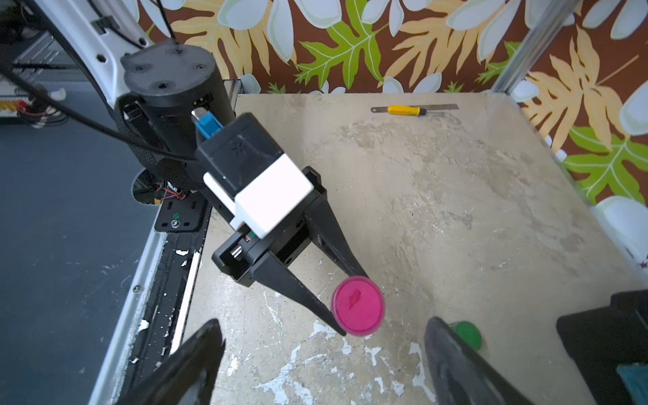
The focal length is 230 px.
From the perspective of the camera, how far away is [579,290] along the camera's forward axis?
354 millimetres

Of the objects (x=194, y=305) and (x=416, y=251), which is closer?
(x=194, y=305)

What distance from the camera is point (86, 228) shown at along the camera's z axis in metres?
0.379

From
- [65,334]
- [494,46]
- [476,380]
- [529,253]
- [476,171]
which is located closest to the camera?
[476,380]

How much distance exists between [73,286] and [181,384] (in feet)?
1.389

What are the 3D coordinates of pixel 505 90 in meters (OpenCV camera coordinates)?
(0.516, -0.294, 0.641)

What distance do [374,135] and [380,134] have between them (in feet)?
0.045

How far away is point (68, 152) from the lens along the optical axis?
0.458 metres

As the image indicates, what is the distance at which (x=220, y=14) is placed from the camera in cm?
48.0

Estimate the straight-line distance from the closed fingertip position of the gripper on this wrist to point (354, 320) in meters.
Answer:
0.051

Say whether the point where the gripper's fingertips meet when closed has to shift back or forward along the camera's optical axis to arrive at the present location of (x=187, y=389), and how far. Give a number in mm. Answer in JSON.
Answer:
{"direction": "back", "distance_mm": 21}

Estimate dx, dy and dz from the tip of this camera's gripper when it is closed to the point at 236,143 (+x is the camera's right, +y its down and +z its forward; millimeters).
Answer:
(-39, -75, 5)

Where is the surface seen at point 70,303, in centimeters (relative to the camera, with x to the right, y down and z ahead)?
(-36.0, 13.5, 32.3)

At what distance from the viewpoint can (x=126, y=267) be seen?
35.0cm

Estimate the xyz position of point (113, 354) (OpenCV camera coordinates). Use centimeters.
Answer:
(-27.2, 18.4, 29.4)

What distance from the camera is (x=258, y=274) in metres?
0.157

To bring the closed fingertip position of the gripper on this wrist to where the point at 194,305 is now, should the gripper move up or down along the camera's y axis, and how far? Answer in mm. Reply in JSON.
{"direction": "down", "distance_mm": 89}

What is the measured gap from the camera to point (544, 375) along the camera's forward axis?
0.297m

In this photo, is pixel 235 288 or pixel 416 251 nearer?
pixel 235 288

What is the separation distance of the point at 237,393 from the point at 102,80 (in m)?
0.338

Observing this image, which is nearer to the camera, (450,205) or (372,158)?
(450,205)

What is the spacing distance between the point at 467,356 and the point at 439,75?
2.352ft

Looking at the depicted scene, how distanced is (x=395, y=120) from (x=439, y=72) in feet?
0.725

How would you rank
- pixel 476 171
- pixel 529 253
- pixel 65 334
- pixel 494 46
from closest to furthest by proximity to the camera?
pixel 65 334, pixel 529 253, pixel 476 171, pixel 494 46

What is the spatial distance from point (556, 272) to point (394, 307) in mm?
279

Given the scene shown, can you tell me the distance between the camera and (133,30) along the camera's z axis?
19.2 cm

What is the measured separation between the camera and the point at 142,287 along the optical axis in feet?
1.103
